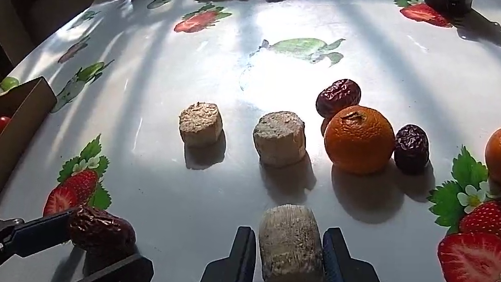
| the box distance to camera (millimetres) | 238 |
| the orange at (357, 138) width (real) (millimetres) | 35 |
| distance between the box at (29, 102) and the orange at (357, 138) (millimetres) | 334 |
